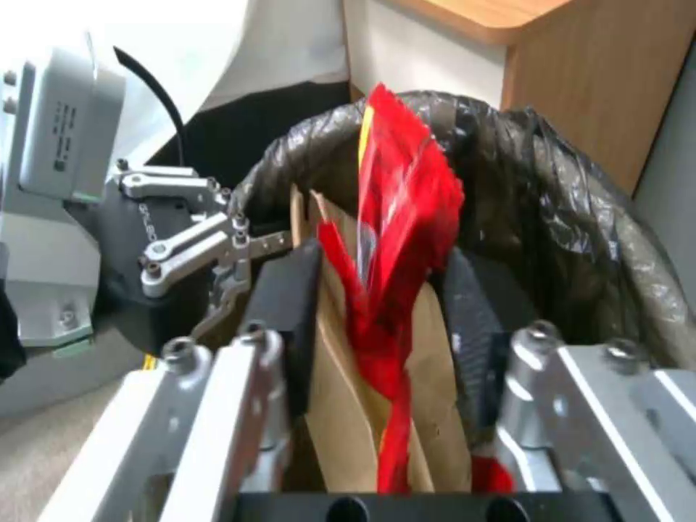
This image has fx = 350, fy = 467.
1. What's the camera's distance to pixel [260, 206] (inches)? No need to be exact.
Maybe 8 inches.
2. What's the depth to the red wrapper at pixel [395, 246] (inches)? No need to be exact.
About 4 inches from the camera.
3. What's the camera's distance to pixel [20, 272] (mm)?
It's about 148 millimeters away.
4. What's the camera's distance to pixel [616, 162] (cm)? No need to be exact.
The depth is 48 centimeters.
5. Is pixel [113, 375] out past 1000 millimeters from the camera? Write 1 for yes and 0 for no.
0
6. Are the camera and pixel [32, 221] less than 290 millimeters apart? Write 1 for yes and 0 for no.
1
